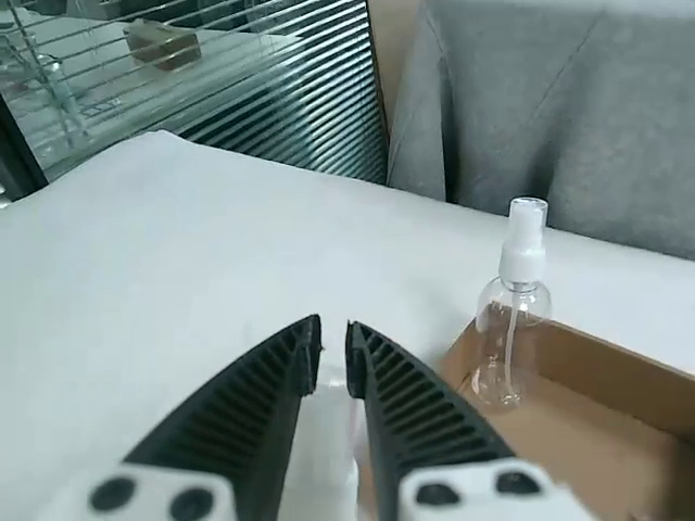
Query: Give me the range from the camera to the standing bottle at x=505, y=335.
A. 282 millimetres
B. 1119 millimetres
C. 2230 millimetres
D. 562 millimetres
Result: A. 282 millimetres
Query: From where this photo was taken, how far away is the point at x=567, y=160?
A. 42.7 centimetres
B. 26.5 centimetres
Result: A. 42.7 centimetres
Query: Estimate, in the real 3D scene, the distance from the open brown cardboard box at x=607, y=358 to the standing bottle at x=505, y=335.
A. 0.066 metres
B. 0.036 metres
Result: A. 0.066 metres
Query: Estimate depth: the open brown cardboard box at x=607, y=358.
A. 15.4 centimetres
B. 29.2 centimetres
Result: B. 29.2 centimetres
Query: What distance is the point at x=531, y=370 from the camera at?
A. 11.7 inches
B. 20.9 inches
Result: A. 11.7 inches
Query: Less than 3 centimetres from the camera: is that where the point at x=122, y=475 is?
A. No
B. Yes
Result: A. No
